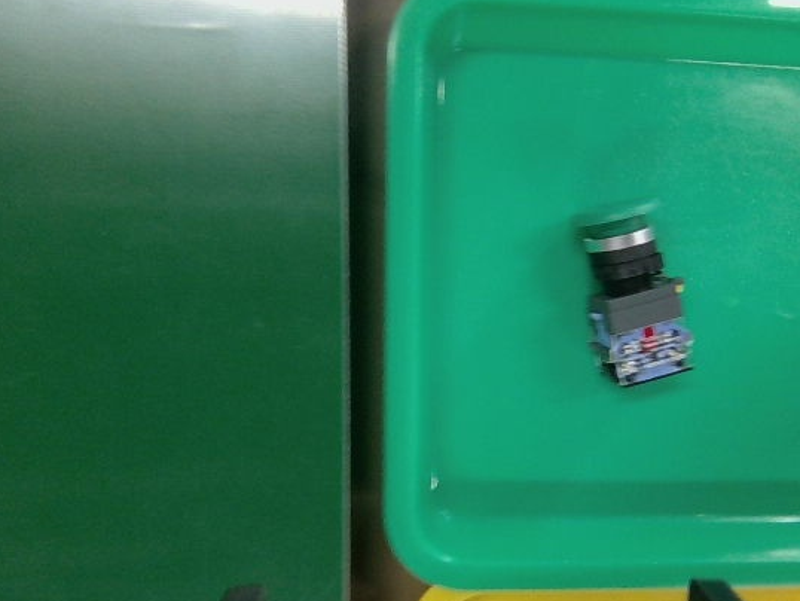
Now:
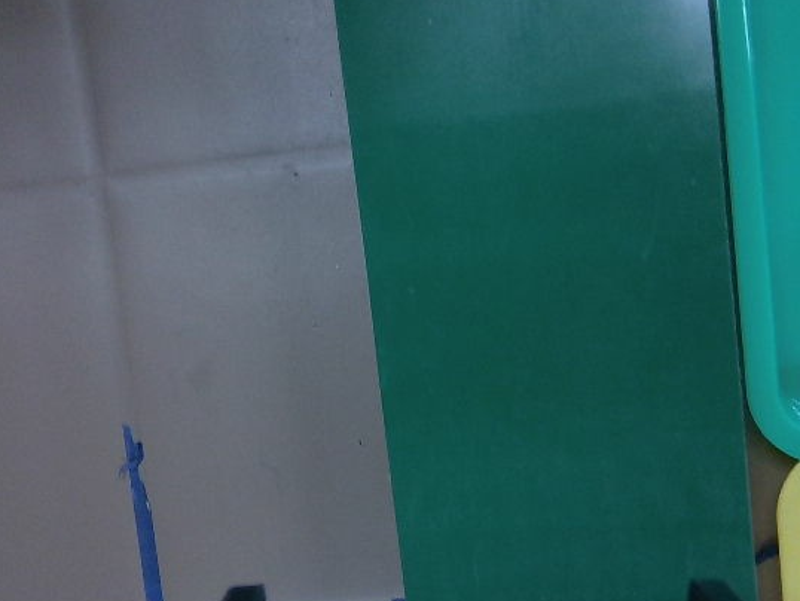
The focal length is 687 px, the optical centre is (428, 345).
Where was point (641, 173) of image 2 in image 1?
[255, 282]
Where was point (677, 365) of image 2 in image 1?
[278, 497]
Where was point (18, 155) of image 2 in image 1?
out of view
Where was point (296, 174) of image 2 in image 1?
out of view
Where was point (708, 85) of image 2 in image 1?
[337, 196]
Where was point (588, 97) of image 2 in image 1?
[200, 186]
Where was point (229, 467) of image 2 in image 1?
out of view
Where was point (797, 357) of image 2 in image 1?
[454, 471]
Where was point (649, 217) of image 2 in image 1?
[259, 332]
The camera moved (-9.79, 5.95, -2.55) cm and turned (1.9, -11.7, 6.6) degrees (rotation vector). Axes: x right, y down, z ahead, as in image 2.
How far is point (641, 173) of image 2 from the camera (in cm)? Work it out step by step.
In image 1: (255, 282)
Lens distortion: small
Corrected for the turn = (255, 282) rotated by (-1.9, 11.7, -6.6) degrees = (394, 318)
Shift in x = 394 − 641 = -247 px
Pixels from centre = 394 − 428 = -34 px
Depth = (focal length × move right − pixels from centre × move ahead) / shift = (687 × (-9.79) − (-34) × (-2.55)) / (-247) = (-6725.73 − 86.7) / (-247) = -6812.43 / (-247) = 27.6 cm
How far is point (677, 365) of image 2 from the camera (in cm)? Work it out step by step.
In image 1: (278, 497)
Lens distortion: small
Corrected for the turn = (278, 497) rotated by (-1.9, 11.7, -6.6) degrees = (439, 526)
Shift in x = 439 − 677 = -238 px
Pixels from centre = 439 − 428 = 11 px
Depth = (focal length × move right − pixels from centre × move ahead) / shift = (687 × (-9.79) − 11 × (-2.55)) / (-238) = (-6725.73 − (-28.05)) / (-238) = -6697.68 / (-238) = 28.1 cm
